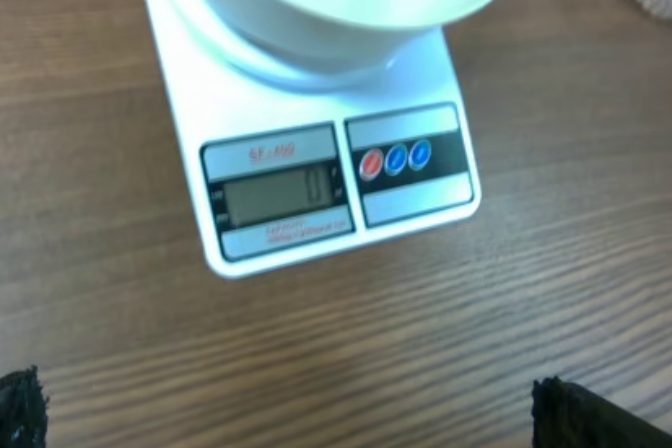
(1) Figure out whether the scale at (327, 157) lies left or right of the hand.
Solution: right
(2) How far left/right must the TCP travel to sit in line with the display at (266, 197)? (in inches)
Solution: left 0.7
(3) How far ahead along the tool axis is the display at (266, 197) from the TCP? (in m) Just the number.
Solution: 0.155
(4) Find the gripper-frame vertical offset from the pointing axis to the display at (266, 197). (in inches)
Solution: down 1.1
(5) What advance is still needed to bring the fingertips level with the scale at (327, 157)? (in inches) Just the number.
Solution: 6.8
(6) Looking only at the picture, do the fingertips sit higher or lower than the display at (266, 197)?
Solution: lower
